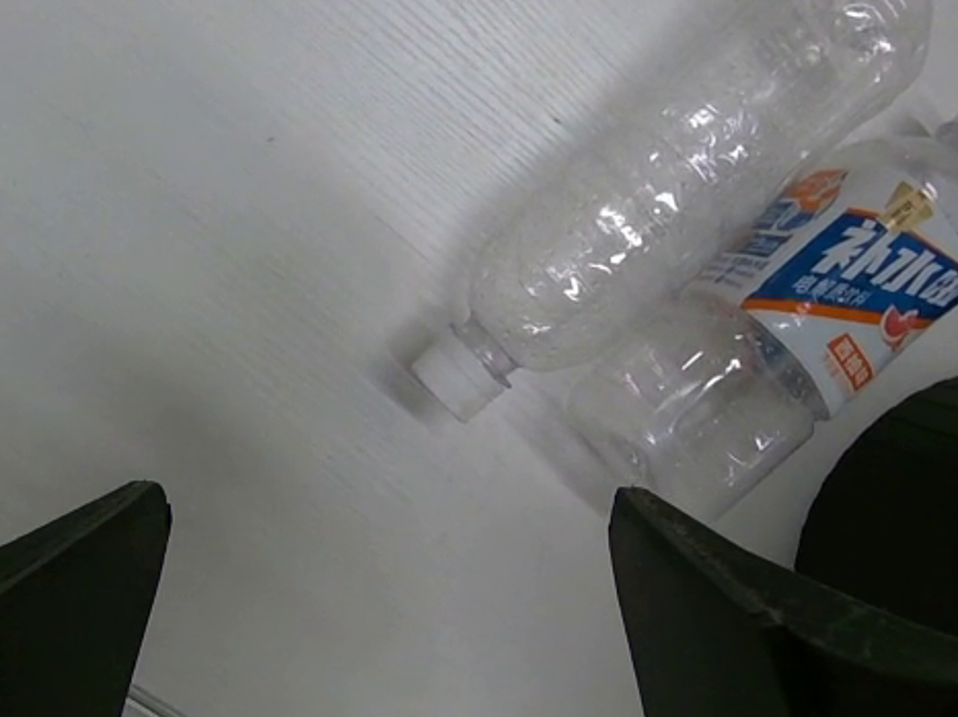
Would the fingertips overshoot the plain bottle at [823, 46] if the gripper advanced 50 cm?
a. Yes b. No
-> a. Yes
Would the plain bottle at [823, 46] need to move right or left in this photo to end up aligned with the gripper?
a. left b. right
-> a. left
